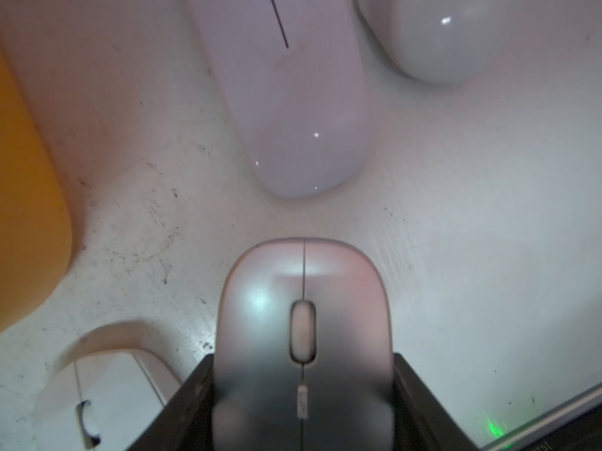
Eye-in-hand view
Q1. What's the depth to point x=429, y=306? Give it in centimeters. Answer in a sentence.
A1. The depth is 14.2 centimetres.

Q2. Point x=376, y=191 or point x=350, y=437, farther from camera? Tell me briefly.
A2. Point x=376, y=191.

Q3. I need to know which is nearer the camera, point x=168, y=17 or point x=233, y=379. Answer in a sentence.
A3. Point x=233, y=379 is closest.

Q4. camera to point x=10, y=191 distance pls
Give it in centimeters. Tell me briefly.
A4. 8.5 centimetres or so.

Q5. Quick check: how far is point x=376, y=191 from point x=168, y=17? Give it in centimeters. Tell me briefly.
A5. Around 11.7 centimetres.

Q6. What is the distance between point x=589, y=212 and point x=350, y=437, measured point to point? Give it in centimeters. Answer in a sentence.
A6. I'd say 18.4 centimetres.

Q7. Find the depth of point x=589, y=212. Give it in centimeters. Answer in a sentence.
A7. It's about 14.3 centimetres away.

